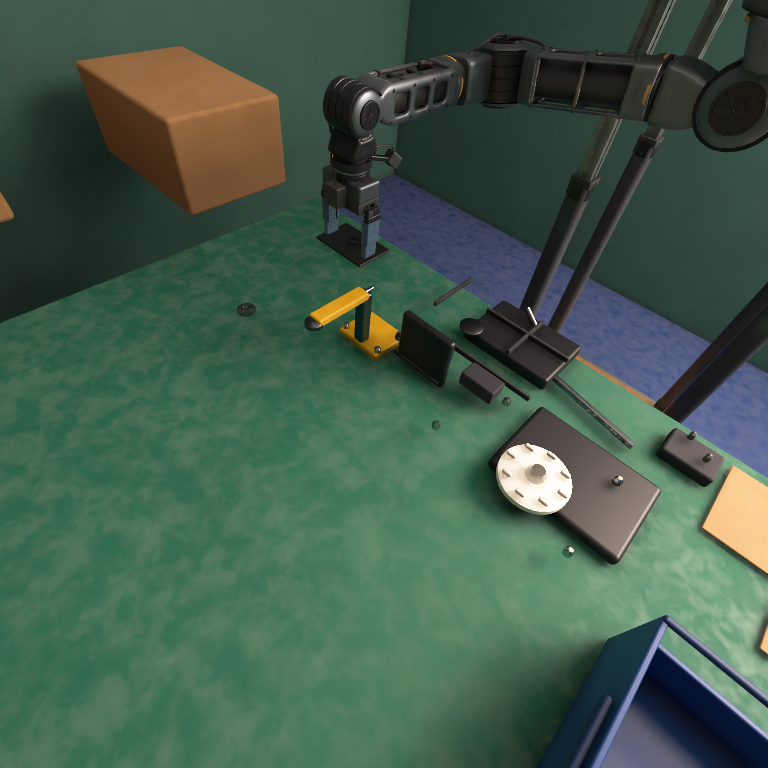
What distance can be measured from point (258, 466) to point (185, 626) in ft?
0.859

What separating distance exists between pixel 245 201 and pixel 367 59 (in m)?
1.035

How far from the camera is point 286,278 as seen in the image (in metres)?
1.133

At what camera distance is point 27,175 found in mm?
1662

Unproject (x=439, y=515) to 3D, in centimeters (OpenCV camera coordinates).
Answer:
(9.5, 22.5, 75.9)

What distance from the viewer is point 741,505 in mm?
809

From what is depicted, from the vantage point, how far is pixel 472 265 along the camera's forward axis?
2.509m

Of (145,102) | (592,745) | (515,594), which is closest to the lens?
(592,745)

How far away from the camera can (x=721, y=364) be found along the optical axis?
1072 mm

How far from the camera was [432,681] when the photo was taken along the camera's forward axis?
1.988 ft

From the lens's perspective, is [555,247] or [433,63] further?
[555,247]

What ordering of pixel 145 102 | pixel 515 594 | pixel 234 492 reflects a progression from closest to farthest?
pixel 515 594 → pixel 234 492 → pixel 145 102

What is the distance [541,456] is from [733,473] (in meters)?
0.396

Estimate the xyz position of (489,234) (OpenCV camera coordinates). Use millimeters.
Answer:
(651, -923, 2733)

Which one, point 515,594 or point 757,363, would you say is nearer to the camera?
point 515,594

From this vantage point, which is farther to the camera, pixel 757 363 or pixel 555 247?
pixel 757 363

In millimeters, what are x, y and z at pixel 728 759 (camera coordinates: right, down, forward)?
(444, 484, 571)

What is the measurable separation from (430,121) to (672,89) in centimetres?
234.9

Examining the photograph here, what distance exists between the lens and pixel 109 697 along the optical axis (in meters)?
0.567

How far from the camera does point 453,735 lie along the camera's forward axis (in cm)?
57.0

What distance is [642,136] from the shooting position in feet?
4.223

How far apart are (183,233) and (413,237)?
1262 mm

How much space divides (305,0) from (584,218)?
1.706 metres
